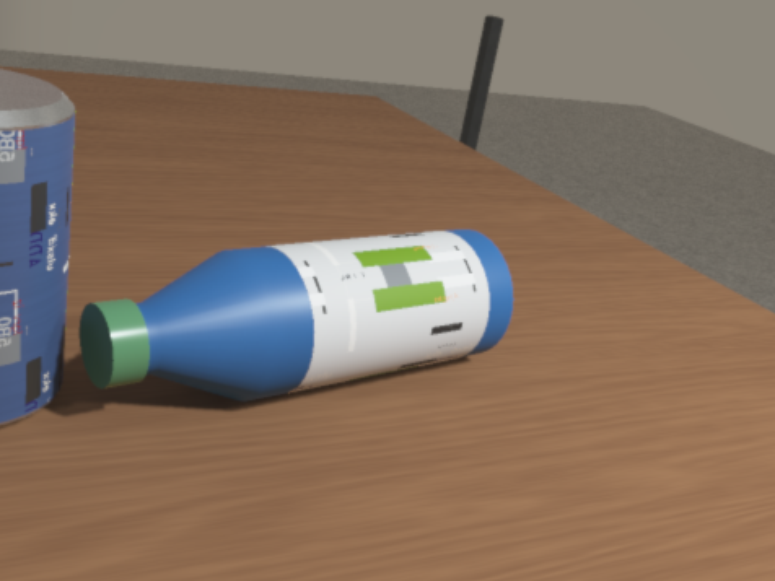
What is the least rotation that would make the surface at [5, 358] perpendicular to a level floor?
0 degrees

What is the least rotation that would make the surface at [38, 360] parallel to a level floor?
90 degrees

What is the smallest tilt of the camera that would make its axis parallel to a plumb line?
68 degrees

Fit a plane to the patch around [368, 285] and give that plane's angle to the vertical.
45 degrees

